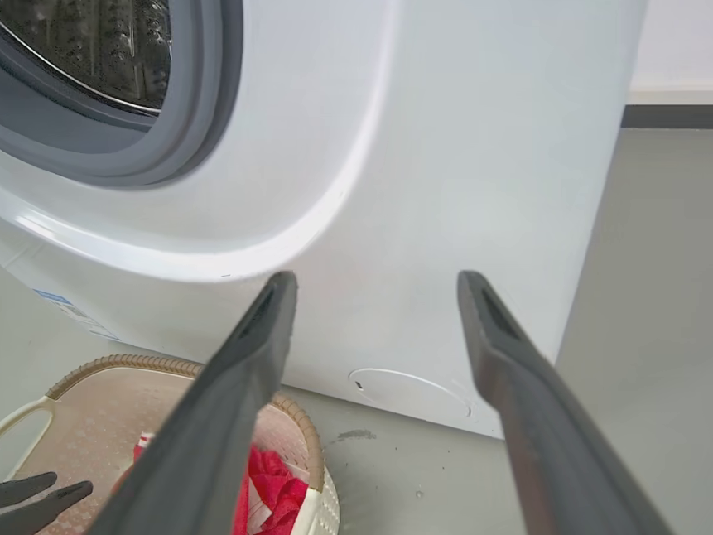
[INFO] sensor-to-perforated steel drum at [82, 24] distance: 50 cm
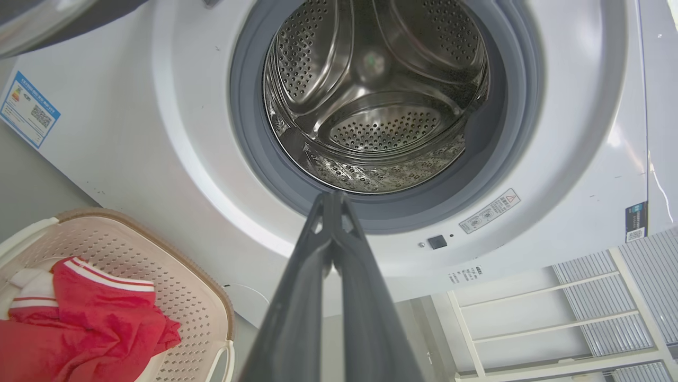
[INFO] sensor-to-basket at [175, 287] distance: 42 cm
